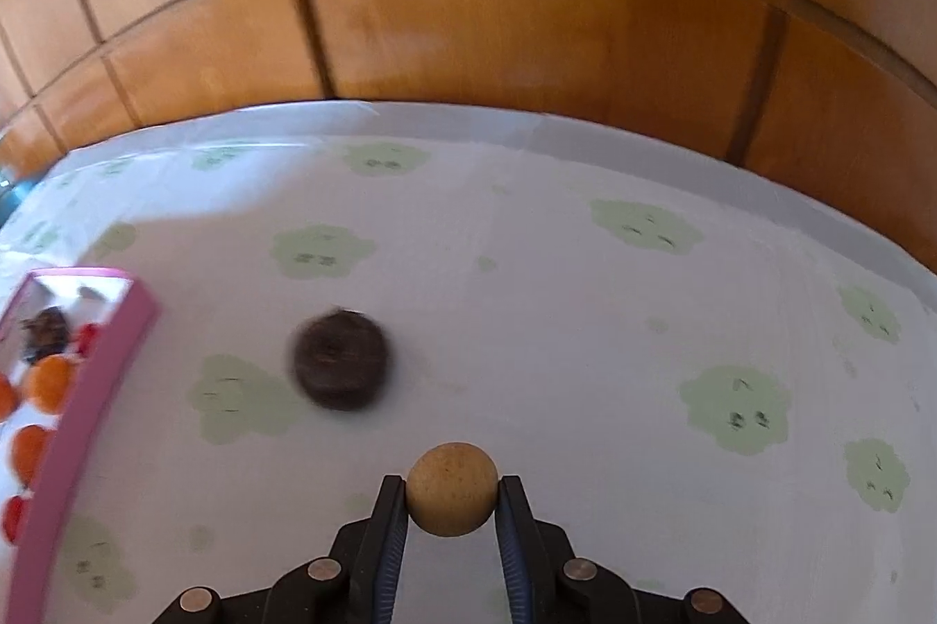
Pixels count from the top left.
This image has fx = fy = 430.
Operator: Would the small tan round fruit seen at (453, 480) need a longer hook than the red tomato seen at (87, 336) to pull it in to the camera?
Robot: no
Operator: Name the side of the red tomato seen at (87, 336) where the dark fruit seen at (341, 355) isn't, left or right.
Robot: left
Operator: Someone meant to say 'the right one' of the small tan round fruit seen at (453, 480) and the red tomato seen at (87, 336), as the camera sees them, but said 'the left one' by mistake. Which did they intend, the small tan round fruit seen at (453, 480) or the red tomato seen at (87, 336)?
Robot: the small tan round fruit
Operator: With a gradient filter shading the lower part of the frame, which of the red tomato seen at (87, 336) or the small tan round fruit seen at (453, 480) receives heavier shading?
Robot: the small tan round fruit
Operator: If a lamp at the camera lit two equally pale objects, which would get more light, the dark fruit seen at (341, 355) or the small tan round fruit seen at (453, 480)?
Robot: the small tan round fruit
